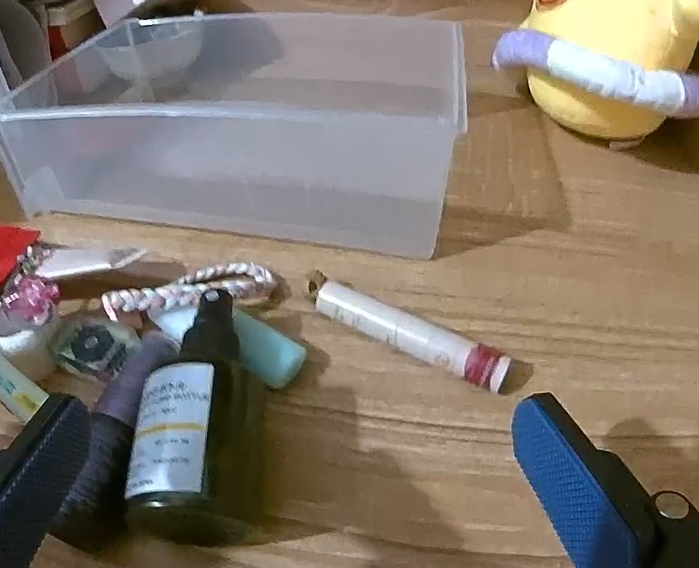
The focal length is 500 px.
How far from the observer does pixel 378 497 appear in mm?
158

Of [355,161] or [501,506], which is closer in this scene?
[501,506]

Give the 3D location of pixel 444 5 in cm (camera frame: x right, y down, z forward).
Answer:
(9.1, -24.7, 39.1)

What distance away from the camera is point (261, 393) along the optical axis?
16.5cm

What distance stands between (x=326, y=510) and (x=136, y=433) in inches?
2.63

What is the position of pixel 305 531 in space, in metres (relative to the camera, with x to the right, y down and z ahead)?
(-0.013, 0.081, 0.149)

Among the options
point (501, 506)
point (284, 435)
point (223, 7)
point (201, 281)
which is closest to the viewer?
point (501, 506)

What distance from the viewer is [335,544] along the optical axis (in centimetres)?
14.6

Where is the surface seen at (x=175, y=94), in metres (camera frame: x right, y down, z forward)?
(-0.139, -0.154, 0.367)

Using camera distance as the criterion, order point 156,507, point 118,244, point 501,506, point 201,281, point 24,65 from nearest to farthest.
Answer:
point 156,507, point 501,506, point 201,281, point 118,244, point 24,65

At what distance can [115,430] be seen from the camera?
148 millimetres

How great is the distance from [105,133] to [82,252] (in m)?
0.06

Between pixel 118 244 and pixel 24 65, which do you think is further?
pixel 24 65

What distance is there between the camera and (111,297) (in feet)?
0.63

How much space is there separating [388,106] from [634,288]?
8.43 inches

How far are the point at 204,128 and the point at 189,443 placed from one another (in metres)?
0.14

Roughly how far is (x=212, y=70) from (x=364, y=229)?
8.20 inches

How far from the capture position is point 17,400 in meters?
0.15

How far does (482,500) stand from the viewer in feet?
0.51

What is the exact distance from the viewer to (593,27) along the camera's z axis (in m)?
0.25

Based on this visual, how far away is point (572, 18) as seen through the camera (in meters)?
0.26

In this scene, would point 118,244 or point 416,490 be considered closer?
point 416,490

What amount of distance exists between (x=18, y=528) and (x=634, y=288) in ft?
0.86
